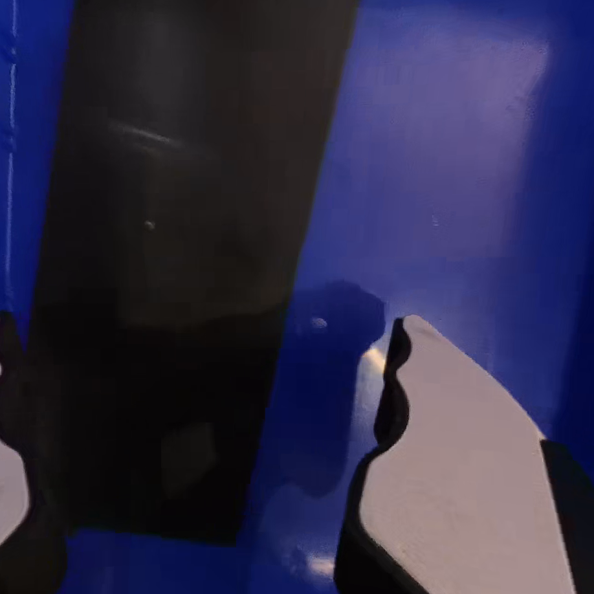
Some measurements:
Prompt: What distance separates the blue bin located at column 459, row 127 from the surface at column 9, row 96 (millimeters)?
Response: approximately 125 mm

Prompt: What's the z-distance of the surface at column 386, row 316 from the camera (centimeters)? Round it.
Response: approximately 16 cm

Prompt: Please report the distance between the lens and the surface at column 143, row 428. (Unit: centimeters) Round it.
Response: approximately 15 cm

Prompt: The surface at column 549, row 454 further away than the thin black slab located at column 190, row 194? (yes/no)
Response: no

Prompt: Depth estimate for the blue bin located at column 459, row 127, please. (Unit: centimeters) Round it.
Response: approximately 16 cm

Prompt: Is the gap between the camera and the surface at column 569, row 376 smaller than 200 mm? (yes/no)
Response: yes

